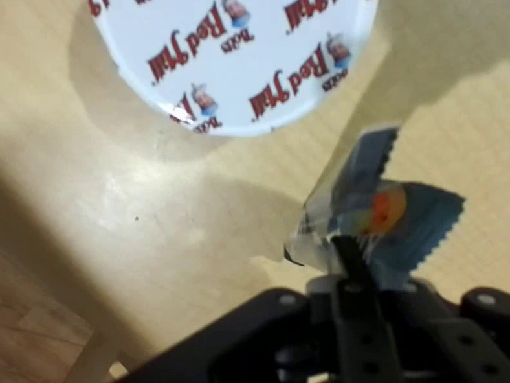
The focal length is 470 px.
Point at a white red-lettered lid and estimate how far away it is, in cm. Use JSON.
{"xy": [232, 56], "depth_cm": 16.8}
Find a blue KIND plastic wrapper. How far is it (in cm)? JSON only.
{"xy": [399, 214], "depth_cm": 13.8}
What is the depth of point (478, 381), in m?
0.086
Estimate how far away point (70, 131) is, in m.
0.267
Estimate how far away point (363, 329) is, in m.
0.102
